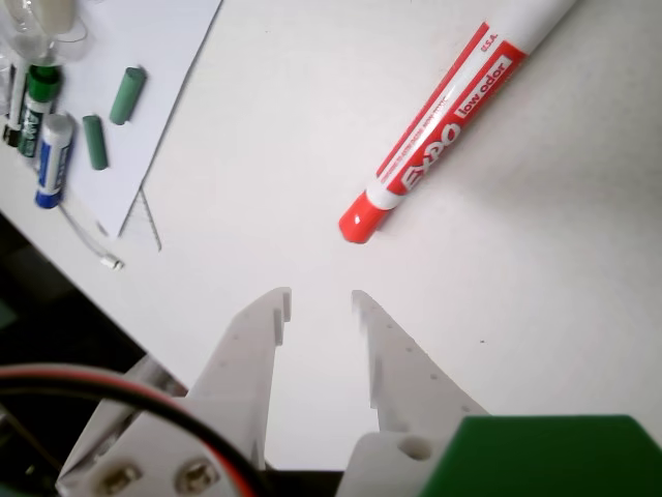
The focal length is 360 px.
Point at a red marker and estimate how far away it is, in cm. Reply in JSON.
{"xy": [455, 109], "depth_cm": 13.3}
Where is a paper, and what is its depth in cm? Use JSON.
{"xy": [160, 112], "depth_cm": 22.4}
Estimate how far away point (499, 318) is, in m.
0.18
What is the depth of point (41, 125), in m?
0.28
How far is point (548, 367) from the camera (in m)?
0.18
